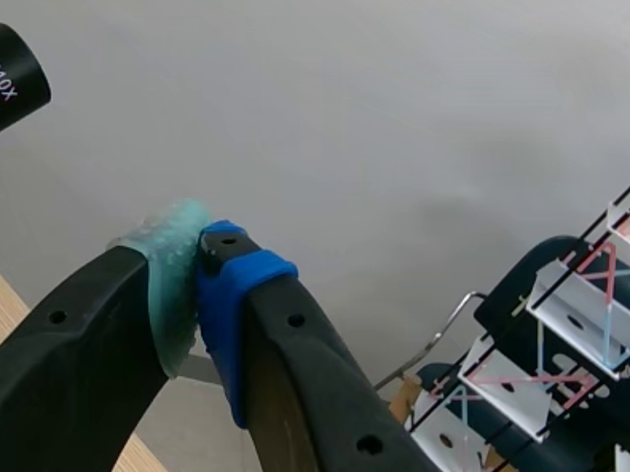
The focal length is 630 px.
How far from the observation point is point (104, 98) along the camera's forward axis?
1.03 m

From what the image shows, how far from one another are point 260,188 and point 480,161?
42.0 cm

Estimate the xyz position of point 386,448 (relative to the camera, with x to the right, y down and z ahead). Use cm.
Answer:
(0.7, 2.2, 6.6)

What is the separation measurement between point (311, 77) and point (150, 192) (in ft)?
1.24

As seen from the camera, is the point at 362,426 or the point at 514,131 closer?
the point at 362,426

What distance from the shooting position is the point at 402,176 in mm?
1220

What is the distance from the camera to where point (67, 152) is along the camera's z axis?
1087 millimetres

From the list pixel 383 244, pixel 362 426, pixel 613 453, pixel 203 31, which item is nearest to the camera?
pixel 362 426

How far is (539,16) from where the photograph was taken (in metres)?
1.04

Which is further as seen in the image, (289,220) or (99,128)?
(289,220)

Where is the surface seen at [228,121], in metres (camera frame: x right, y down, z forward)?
(-0.154, -0.202, 1.100)

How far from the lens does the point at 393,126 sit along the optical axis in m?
1.15

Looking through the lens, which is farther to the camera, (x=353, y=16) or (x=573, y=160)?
(x=573, y=160)

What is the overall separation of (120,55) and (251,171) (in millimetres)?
324

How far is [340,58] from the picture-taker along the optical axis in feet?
3.43

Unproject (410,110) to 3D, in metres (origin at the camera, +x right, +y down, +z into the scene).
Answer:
(0.167, -0.223, 1.129)

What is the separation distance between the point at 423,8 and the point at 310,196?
0.41m

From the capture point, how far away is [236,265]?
0.338 feet

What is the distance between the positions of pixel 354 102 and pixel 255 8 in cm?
24.5

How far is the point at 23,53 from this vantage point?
176mm

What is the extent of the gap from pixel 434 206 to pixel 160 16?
64.1 centimetres

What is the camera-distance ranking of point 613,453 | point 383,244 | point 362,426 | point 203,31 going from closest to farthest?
1. point 362,426
2. point 203,31
3. point 613,453
4. point 383,244

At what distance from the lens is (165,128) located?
1.09 metres
